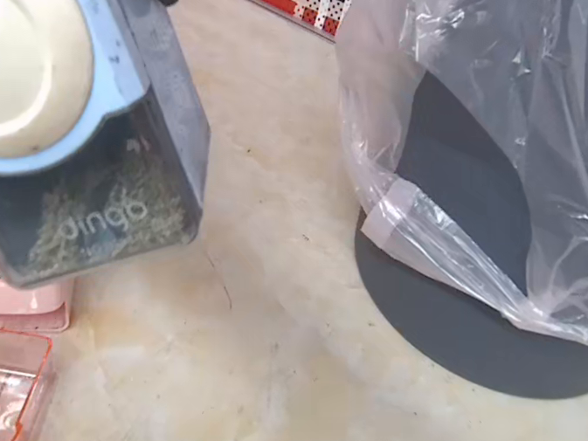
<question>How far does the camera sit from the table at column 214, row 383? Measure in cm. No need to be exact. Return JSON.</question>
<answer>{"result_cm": 33}</answer>
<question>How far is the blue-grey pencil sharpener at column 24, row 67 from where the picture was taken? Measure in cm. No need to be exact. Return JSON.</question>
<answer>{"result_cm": 11}</answer>
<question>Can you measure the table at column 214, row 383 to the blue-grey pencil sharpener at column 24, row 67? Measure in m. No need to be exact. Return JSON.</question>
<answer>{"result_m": 0.25}</answer>
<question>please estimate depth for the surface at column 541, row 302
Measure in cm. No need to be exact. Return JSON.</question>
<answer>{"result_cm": 29}</answer>
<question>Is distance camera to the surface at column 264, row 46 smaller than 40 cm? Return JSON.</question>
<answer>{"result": false}</answer>
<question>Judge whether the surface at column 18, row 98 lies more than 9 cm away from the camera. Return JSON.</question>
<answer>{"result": true}</answer>
